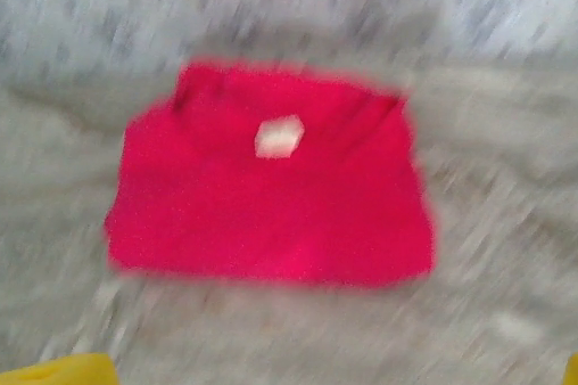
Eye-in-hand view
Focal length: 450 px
The cloth @ column 332, row 213 has a width of 0.21 m.
The width across the small white tag @ column 279, row 136 works out to 0.03 m.
The cloth @ column 332, row 213 appears at a camera distance of 0.30 m.
The actual distance between the small white tag @ column 279, row 136 and the cloth @ column 332, row 213 is close to 0.07 m.
